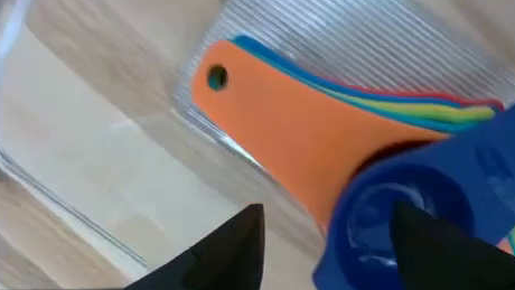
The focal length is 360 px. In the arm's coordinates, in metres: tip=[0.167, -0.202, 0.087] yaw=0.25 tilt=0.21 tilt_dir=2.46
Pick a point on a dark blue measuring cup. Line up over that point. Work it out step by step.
Dark blue measuring cup: at (477, 178)
Spot straight below the gripper: (329, 197)
Gap right in the image: about 0.050 m
Gap up in the image: about 0.010 m
Image right, in the arm's axes = (cos(yaw), sin(yaw)) = (cos(0.25), sin(0.25)) = (0.969, 0.247)
Image up, in the arm's axes = (-sin(yaw), cos(yaw)) = (-0.247, 0.969)
Move = gap right * image right + gap up * image up = 0.050 * (0.969, 0.247) + 0.010 * (-0.247, 0.969) = (0.046, 0.022) m
Target = tip + move = (0.167, -0.202) + (0.046, 0.022) = (0.213, -0.180) m
Length of the move = sqrt(0.046^2 + 0.022^2) = 0.051 m
Already lined up (within 0.02 m)? 0.051 >= 0.02, so no
